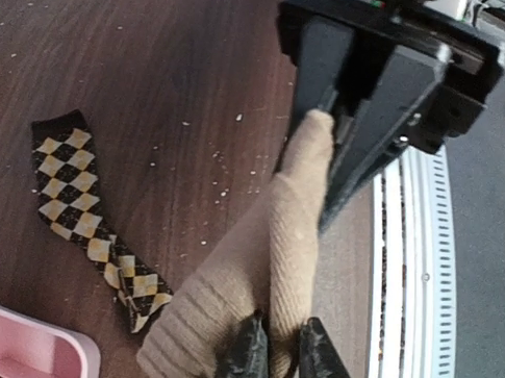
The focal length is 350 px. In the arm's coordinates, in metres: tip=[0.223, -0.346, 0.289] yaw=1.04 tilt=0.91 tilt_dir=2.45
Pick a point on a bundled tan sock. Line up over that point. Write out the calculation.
Bundled tan sock: pixel (261, 268)
Spot straight below the gripper: (282, 333)
Error right in the image ≈ -0.007 m
Error up in the image ≈ 0.019 m
Image right, in the arm's axes = (cos(yaw), sin(yaw)) = (cos(1.04), sin(1.04)) = (0.506, 0.862)
Image up, in the arm's axes = (-sin(yaw), cos(yaw)) = (-0.862, 0.506)
Move = error right × image right + error up × image up = -0.007 × (0.506, 0.862) + 0.019 × (-0.862, 0.506) = (-0.020, 0.004) m
New position = tip + move = (0.223, -0.346) + (-0.020, 0.004) = (0.203, -0.342) m
Length of the move = √((-0.020)² + 0.004²) = 0.02040 m
Already lined up (within 0.02 m)? 0.02040 ≥ 0.02, so no
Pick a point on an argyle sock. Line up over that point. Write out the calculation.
Argyle sock: pixel (65, 156)
Spot straight below the gripper: (282, 333)
Error right in the image ≈ -0.207 m
Error up in the image ≈ 0.164 m
Image right, in the arm's axes = (cos(yaw), sin(yaw)) = (cos(1.04), sin(1.04)) = (0.506, 0.862)
Image up, in the arm's axes = (-sin(yaw), cos(yaw)) = (-0.862, 0.506)
Move = error right × image right + error up × image up = -0.207 × (0.506, 0.862) + 0.164 × (-0.862, 0.506) = (-0.246, -0.095) m
New position = tip + move = (0.223, -0.346) + (-0.246, -0.095) = (-0.023, -0.441) m
Length of the move = √((-0.246)² + (-0.095)²) = 0.264 m
Already lined up (within 0.02 m)? 0.264 ≥ 0.02, so no
